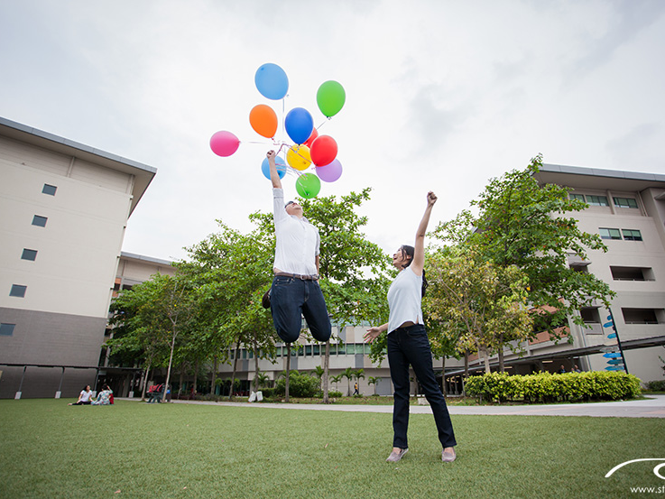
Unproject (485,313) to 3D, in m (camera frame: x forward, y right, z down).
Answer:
(15.82, 7.02, 2.92)

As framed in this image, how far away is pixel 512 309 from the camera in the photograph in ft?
44.4

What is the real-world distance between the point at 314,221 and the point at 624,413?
590 inches

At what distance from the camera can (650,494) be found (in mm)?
2079

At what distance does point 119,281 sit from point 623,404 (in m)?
49.5

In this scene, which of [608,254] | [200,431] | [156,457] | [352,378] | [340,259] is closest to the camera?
[156,457]

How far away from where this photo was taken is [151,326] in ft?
83.3

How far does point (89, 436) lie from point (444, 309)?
528 inches

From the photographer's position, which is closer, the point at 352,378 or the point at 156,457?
the point at 156,457

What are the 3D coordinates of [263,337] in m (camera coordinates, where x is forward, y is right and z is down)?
(25.03, -4.86, 6.16)

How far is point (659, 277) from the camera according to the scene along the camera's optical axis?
26.5m

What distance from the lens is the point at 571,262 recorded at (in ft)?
85.8

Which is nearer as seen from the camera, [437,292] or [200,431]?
[200,431]

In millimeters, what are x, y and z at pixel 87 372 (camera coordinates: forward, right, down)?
(30188, -20374, 10211)

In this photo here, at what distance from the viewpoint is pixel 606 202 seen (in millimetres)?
28932

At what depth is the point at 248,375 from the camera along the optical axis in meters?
48.6

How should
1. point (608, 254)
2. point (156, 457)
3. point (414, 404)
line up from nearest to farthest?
point (156, 457) < point (414, 404) < point (608, 254)

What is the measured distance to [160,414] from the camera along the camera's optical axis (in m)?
11.1

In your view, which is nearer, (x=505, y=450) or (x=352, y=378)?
(x=505, y=450)

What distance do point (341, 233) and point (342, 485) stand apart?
15.8 meters

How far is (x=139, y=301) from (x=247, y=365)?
68.9 feet

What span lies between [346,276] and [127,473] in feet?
53.4

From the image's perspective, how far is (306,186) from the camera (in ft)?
21.7
